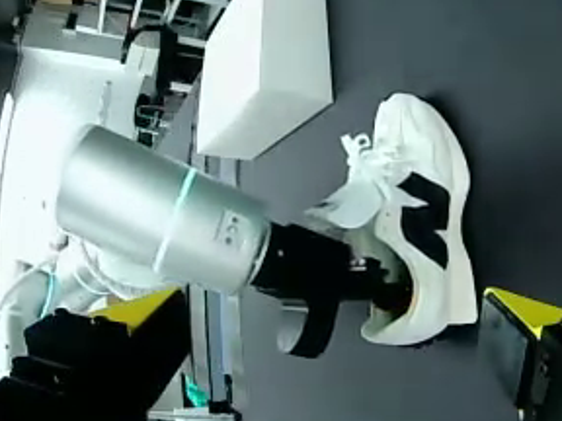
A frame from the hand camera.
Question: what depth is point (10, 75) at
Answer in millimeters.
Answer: It's roughly 4080 millimeters from the lens.

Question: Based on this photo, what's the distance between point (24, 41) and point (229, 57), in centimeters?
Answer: approx 493.5 centimeters

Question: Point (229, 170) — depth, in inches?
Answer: It's about 46.1 inches away.

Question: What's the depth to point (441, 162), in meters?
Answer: Maybe 0.414 meters.

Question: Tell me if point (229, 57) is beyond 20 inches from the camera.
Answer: yes

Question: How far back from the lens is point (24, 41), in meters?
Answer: 4.135 meters.

